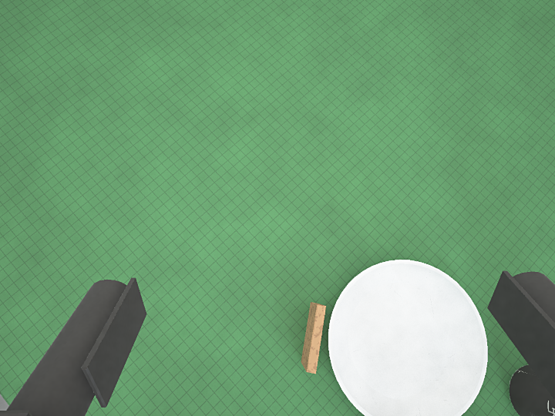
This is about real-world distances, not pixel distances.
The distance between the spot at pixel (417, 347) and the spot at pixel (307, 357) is 116mm.
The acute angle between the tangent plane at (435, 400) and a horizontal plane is 28°.
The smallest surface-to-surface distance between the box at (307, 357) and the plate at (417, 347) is 10mm.
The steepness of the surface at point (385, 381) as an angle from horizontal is 0°.
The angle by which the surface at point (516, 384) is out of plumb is 0°.
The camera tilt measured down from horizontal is 77°.
